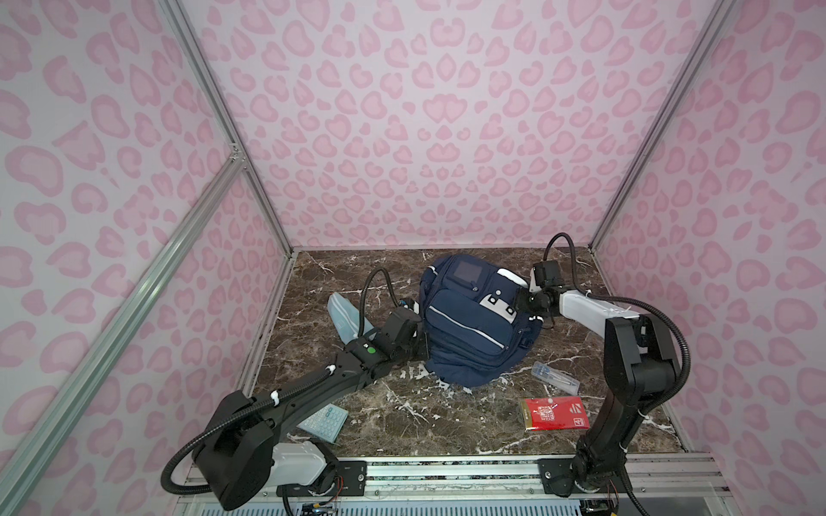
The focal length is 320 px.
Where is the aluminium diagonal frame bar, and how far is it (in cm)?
(235, 161), 91.3 cm
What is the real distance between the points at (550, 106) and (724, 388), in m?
0.822
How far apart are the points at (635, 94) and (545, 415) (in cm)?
88.1
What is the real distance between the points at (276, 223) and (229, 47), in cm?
52.7
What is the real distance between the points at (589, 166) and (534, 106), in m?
0.281
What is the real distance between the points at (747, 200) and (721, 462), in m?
0.603
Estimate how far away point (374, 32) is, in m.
0.764
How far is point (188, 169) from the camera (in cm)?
77.2
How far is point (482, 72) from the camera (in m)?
0.826
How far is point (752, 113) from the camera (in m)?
0.675
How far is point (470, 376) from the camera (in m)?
0.840
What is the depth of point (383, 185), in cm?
106.8
